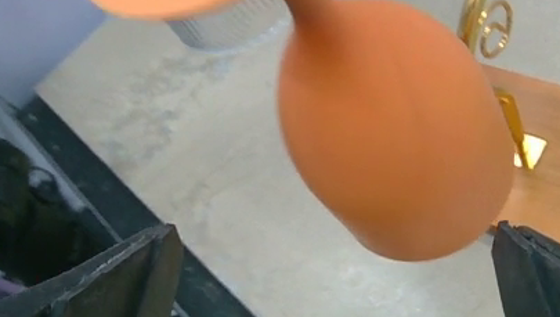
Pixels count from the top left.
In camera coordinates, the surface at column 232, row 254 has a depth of 19.7 inches.
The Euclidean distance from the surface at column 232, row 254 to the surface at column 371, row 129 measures 13.5 inches.
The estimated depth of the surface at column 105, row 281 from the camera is 4.2 inches.
